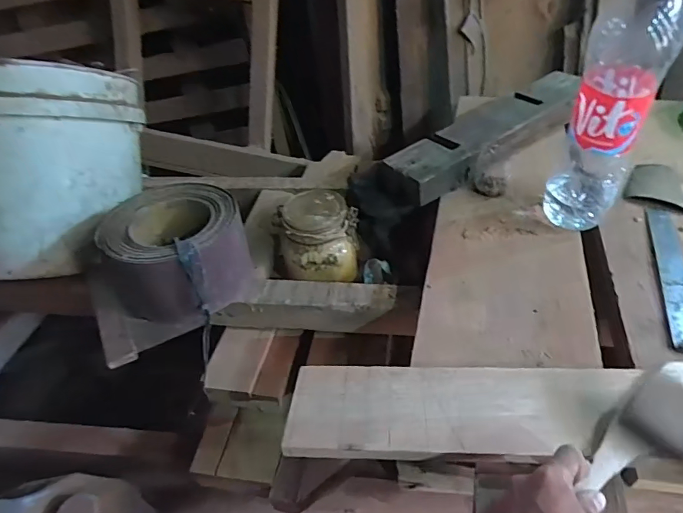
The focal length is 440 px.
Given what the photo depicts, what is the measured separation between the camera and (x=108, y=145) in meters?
0.660

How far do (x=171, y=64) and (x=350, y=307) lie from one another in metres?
1.020

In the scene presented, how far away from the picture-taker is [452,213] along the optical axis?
634 millimetres

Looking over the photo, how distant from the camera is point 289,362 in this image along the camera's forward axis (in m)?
0.625

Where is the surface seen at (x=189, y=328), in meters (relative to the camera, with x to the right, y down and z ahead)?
(-0.193, 0.092, 0.576)

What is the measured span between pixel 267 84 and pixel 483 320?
2.513 feet

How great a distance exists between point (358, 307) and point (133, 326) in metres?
0.287

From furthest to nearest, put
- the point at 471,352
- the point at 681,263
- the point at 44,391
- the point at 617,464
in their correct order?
1. the point at 44,391
2. the point at 681,263
3. the point at 471,352
4. the point at 617,464

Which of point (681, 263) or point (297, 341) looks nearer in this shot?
point (681, 263)

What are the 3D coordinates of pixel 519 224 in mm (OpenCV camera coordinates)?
(248, -45, 610)

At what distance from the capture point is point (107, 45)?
43.67 inches

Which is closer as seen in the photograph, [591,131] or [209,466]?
[591,131]

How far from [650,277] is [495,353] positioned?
22.2cm

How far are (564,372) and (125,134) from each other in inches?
26.46

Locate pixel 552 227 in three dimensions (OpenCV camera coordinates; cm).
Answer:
(29.2, -3.9, 60.3)

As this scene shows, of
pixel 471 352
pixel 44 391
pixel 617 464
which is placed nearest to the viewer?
pixel 617 464

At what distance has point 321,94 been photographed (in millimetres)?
1152

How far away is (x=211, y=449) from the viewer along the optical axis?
58.4 centimetres

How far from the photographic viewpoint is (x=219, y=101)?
3.739 ft

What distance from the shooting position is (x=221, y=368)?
1.984 feet

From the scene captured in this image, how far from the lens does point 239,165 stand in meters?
1.123

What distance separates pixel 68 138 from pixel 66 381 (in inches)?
28.43

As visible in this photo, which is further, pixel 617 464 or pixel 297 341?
pixel 297 341
